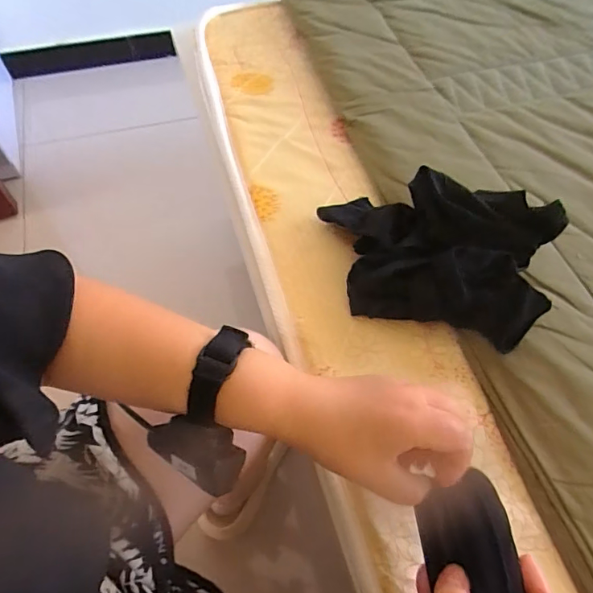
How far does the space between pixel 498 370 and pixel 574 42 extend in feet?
2.116

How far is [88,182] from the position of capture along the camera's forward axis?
4.096 ft

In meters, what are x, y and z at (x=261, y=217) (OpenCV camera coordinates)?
(-0.044, -0.099, 0.576)

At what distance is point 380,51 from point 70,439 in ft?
2.320

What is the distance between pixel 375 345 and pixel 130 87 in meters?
1.590

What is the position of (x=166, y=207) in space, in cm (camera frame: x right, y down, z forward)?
(-35.6, -24.6, 126.5)

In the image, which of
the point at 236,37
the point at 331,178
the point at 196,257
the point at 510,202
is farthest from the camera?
the point at 196,257

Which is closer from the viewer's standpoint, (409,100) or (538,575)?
(538,575)

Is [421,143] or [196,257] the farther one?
[196,257]

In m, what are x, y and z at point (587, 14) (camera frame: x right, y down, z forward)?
(0.526, -0.507, 0.811)

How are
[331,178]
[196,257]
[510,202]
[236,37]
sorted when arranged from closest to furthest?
[510,202], [331,178], [236,37], [196,257]

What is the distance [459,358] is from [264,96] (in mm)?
504

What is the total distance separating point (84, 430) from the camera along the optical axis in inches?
15.82

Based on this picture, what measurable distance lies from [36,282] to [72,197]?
41.81 inches

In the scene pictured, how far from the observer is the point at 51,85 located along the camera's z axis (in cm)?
161.9

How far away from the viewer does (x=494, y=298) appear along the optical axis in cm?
43.3

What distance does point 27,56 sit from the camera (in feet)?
4.965

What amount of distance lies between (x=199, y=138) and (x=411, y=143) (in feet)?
2.606

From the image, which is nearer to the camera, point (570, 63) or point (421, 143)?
point (421, 143)

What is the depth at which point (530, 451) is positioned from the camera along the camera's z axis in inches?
16.00

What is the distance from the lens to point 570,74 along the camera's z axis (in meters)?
0.709

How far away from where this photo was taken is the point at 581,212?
54.3 cm

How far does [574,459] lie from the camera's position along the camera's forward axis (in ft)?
1.279
